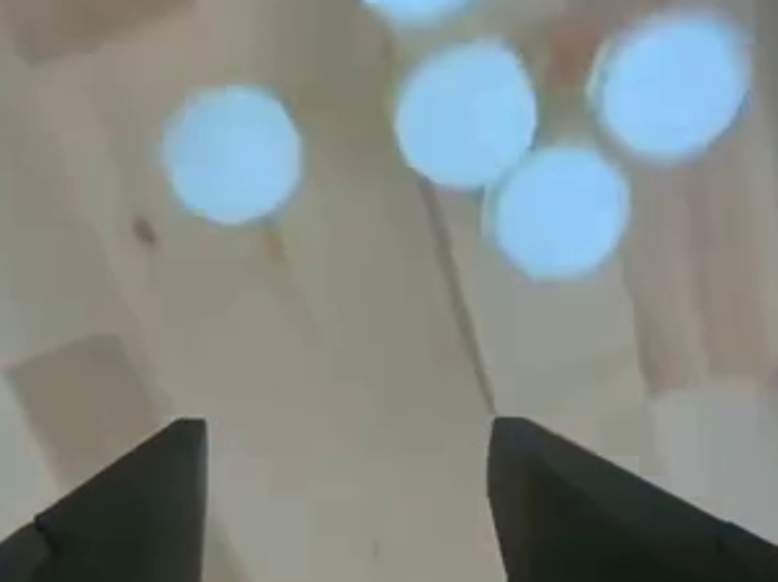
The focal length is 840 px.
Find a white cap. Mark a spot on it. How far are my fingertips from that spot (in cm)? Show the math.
Where the fingertips would meet: at (356, 449), depth ≈ 10.9 cm
White cap: at (230, 155), depth ≈ 16.0 cm
Ahead = object depth - fingertip depth = 16.0 - 10.9 = 5.1 cm
Right of the fingertips ≈ -1.9 cm
Down from the fingertips ≈ -4.7 cm
Straight-line distance = √(ahead² + right² + down²) = √(5.1² + (-1.9)² + (-4.7)²) = 7.2 cm
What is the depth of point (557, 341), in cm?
24.0
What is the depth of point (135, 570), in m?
0.072
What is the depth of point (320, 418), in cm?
25.0
